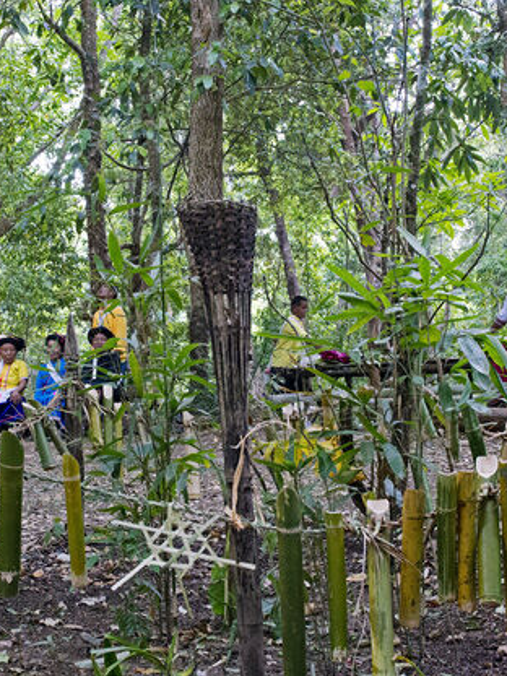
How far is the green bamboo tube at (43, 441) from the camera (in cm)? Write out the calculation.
Edges: (34, 417), (49, 470)
Actual span ≈ 28.4 cm
Span in pixels = sqrt((49 - 34)^2 + (470 - 417)^2) = 55 px
Focal length ≈ 940 px
Distance from the camera = focal length * actual span / span in pixels = 940 * 28.4 / 55 = 485.4 cm
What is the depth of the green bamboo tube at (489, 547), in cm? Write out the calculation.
Edges: (487, 493), (491, 602)
Actual span ≈ 36.6 cm
Span in pixels = sqrt((491 - 487)^2 + (602 - 493)^2) = 109 px
Distance from the camera = focal length * actual span / span in pixels = 940 * 36.6 / 109 = 315.6 cm
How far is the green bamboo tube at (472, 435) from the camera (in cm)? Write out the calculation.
Edges: (465, 403), (480, 456)
Actual span ≈ 21.2 cm
Span in pixels = sqrt((480 - 465)^2 + (456 - 403)^2) = 55 px
Distance from the camera = focal length * actual span / span in pixels = 940 * 21.2 / 55 = 362.3 cm
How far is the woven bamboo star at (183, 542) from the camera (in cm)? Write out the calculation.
Edges: (111, 589), (257, 568)
Actual span ≈ 40.9 cm
Span in pixels = sqrt((257 - 111)^2 + (589 - 568)^2) = 148 px
Distance from the camera = focal length * actual span / span in pixels = 940 * 40.9 / 148 = 259.8 cm
